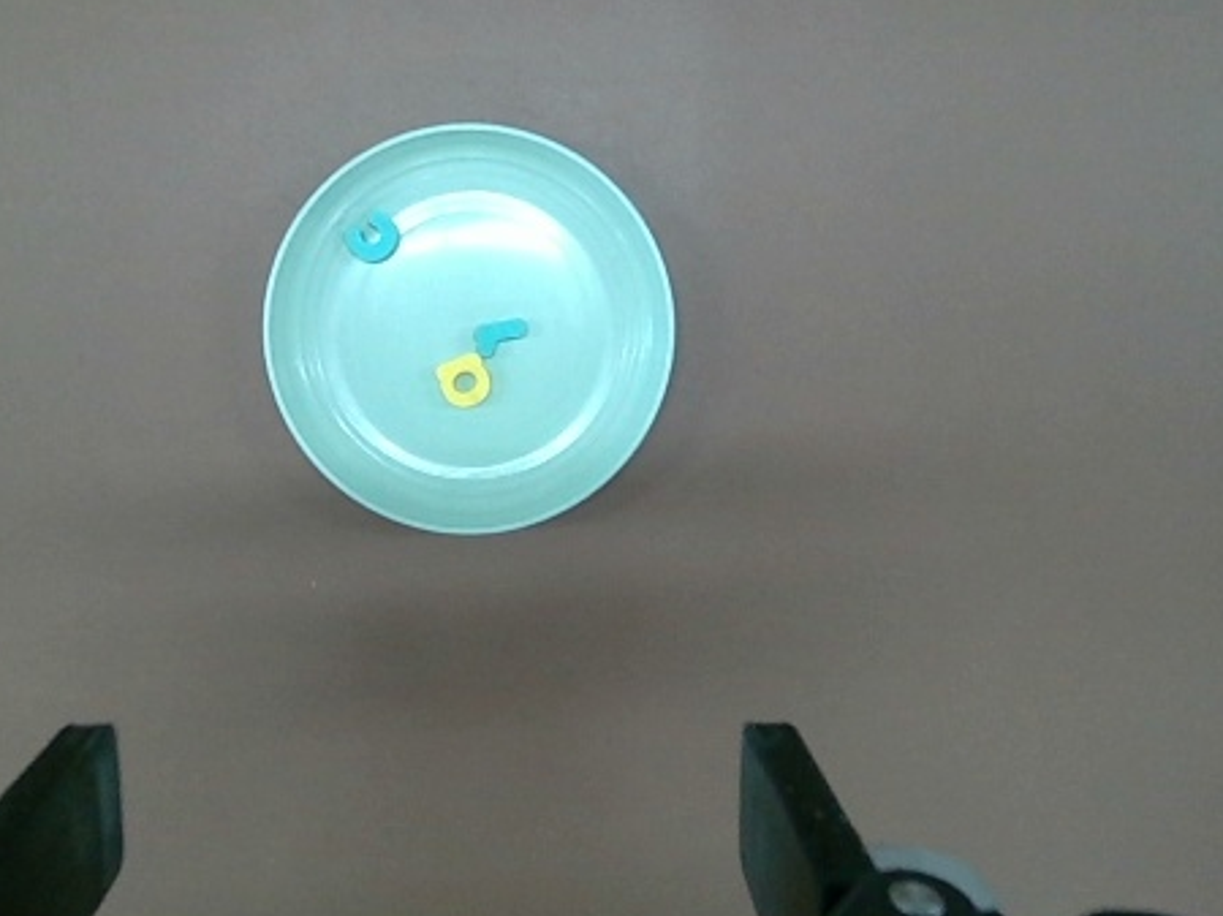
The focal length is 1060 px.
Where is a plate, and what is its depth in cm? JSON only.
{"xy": [471, 297], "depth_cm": 52.6}
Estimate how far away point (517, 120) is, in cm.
52.5
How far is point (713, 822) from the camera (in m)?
0.546
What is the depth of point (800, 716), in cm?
54.2
